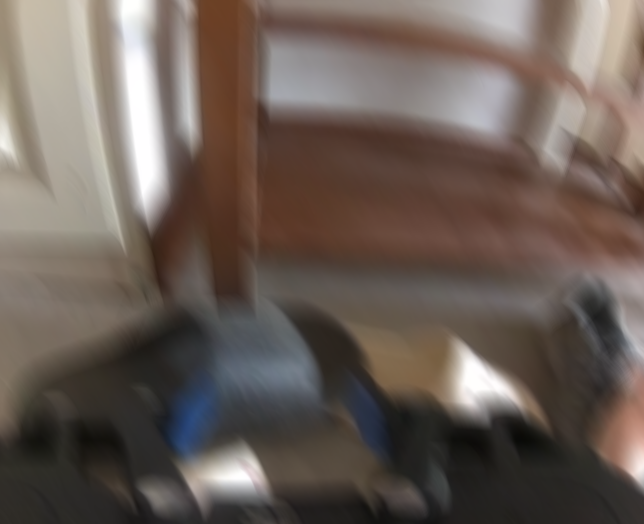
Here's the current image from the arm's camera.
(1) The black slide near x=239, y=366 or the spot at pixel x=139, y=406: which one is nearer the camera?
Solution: The spot at pixel x=139, y=406.
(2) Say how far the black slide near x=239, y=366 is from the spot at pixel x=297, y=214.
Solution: 14.5 centimeters.
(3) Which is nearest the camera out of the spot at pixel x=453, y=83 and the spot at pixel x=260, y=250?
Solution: The spot at pixel x=260, y=250.
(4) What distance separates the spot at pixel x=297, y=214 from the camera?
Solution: 32.5 centimeters.
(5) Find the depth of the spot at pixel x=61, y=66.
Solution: 20.7 centimeters.
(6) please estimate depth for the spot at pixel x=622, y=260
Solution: 34.7 centimeters.
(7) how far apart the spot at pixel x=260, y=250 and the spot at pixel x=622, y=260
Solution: 37.9 centimeters.
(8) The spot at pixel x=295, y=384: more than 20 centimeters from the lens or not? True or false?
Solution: True.
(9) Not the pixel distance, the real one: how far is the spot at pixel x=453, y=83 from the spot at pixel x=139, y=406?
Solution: 59.9 centimeters.
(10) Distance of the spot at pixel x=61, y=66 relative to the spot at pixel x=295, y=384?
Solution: 26.7 centimeters.
